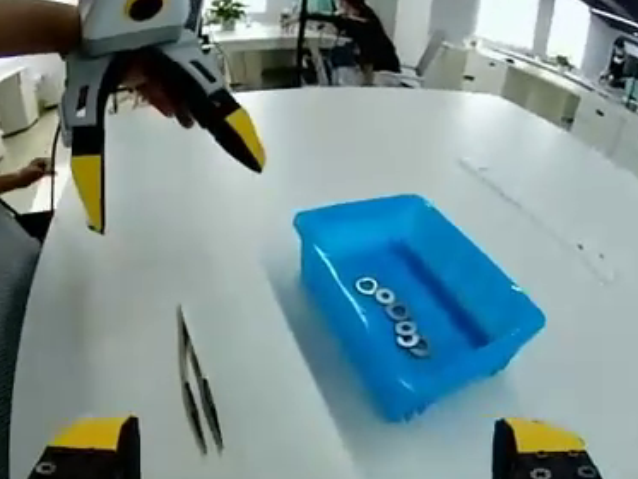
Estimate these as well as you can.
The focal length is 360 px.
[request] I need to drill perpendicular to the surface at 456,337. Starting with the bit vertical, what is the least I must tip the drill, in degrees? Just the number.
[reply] 1
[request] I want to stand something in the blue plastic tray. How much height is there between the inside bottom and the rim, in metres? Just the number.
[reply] 0.050
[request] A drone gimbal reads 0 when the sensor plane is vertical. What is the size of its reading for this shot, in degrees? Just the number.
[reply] 37
